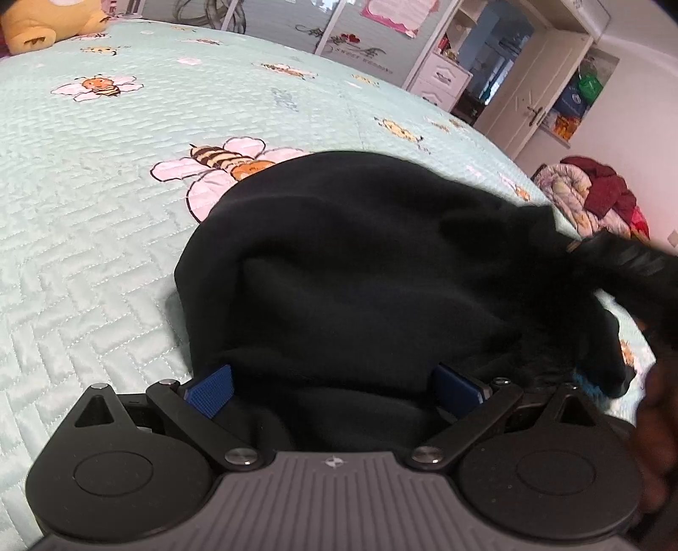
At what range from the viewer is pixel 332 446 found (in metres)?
0.110

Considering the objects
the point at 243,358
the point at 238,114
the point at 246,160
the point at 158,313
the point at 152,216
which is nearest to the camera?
the point at 243,358

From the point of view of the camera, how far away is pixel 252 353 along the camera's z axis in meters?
0.121

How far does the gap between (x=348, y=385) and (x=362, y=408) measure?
0.43 inches

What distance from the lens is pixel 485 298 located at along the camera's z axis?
163 millimetres

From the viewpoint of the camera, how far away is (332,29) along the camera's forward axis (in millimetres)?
1536

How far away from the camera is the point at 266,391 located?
121 millimetres

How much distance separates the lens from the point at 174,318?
0.494ft

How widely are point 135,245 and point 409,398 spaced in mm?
176

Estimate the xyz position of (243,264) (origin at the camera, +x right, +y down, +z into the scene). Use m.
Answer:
(-0.037, -0.010, 0.128)

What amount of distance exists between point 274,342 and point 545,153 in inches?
109.87

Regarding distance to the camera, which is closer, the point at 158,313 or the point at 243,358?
the point at 243,358

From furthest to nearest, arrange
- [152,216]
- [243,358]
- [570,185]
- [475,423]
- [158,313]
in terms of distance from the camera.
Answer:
[570,185] → [152,216] → [158,313] → [243,358] → [475,423]

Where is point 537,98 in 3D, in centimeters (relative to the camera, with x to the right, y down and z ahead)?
(172.6, -160.4, 188.4)

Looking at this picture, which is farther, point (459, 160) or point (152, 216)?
point (459, 160)

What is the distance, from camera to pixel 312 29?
1.532 meters

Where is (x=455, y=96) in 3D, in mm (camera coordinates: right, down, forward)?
(917, -1440, 1907)

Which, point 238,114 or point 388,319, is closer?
point 388,319

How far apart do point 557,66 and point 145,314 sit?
311.4 centimetres

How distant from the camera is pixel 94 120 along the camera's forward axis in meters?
0.227

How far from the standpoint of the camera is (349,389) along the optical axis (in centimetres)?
12.0

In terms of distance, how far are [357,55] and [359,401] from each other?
7.406 feet

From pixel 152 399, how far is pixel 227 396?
42 mm
